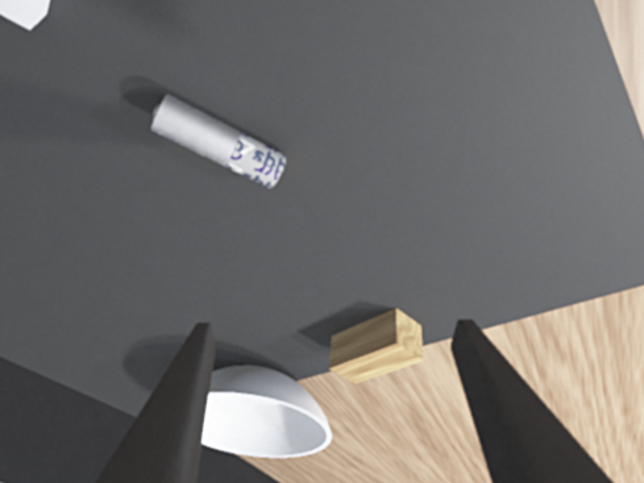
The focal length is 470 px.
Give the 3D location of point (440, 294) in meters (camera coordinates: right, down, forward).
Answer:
(0.063, 0.028, 0.253)

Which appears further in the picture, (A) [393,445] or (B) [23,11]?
(A) [393,445]

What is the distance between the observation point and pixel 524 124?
17.5cm

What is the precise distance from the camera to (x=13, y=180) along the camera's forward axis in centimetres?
21.6

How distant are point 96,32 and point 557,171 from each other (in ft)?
0.578

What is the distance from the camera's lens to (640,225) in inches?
8.12

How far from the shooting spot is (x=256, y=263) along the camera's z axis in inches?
9.72

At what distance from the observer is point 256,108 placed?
0.584 feet

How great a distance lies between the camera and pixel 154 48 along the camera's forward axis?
0.535 feet

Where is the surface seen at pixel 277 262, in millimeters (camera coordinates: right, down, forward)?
(-23, 11, 245)

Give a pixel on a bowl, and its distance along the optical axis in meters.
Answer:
(261, 416), 0.374 meters

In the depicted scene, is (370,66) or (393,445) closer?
(370,66)

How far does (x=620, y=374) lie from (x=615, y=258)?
0.121 m

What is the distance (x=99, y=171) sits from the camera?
20.8cm

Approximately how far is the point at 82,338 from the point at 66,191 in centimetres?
14.9

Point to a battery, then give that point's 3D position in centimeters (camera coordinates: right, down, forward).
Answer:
(217,141), at (-3.8, -3.7, 17.5)

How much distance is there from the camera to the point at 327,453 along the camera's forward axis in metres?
0.461

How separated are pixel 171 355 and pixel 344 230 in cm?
18.2

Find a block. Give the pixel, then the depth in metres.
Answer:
(377, 346), 0.260 metres
